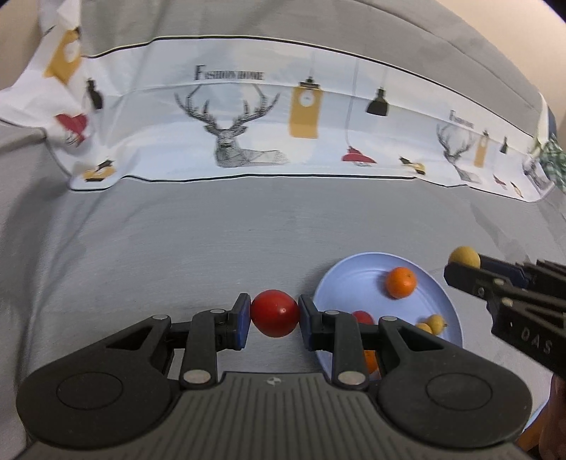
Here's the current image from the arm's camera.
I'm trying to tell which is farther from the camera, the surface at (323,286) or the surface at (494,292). The surface at (323,286).
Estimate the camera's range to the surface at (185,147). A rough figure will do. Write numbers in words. Four hundred thirty-one millimetres.
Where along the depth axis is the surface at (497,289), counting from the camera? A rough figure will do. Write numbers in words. One hundred seventeen millimetres.
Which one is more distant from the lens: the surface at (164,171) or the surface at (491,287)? The surface at (164,171).
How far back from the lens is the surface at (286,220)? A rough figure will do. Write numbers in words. Three hundred sixty-four millimetres.
